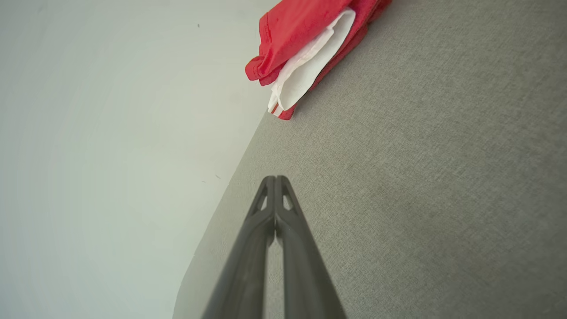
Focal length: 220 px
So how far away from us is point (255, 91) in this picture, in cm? 59.4 cm
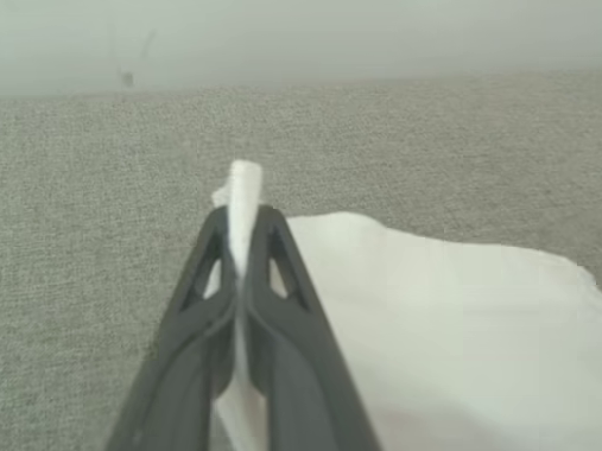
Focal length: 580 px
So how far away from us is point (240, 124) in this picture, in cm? 22.7 cm
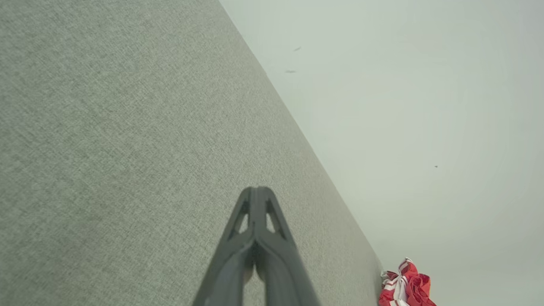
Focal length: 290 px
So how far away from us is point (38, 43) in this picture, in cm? 15.2 cm
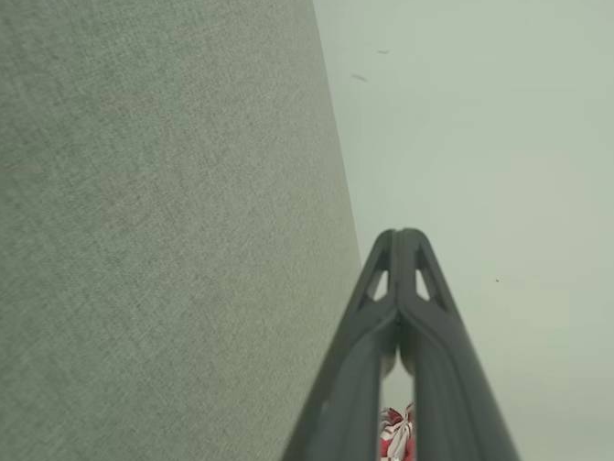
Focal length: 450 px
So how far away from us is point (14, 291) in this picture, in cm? 15.2 cm
